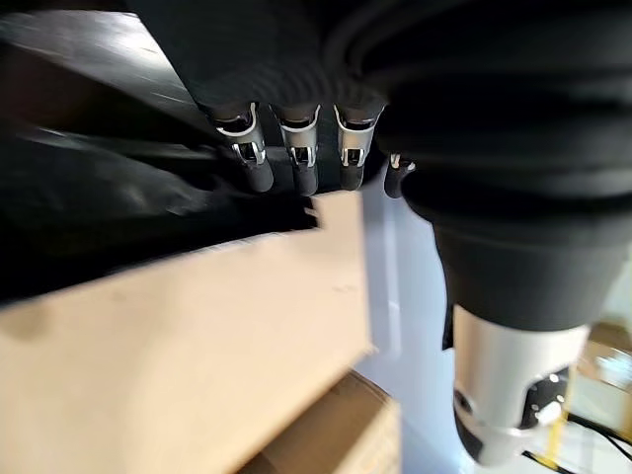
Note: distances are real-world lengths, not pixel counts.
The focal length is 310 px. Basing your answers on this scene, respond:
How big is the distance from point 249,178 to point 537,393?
0.458 feet

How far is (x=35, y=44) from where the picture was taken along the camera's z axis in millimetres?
113

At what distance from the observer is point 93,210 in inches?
5.29

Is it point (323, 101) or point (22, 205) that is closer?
point (323, 101)

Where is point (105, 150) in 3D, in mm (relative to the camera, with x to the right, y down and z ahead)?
(-94, -45, 133)

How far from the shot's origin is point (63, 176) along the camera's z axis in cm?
12.6

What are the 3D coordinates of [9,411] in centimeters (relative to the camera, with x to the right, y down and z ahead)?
(-11.6, 5.8, 11.3)

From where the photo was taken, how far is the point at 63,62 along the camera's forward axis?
0.12 metres

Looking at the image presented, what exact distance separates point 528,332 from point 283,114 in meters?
0.11

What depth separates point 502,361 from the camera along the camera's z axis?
73mm

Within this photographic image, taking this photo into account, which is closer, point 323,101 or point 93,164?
point 323,101

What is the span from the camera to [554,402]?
0.243ft

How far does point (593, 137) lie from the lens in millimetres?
44

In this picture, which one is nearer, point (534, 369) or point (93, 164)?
point (534, 369)

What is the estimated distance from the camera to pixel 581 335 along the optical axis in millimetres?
68

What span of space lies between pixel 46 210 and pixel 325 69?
0.13 metres

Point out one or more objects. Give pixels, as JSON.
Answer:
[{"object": "plain cardboard box", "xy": [197, 336]}]
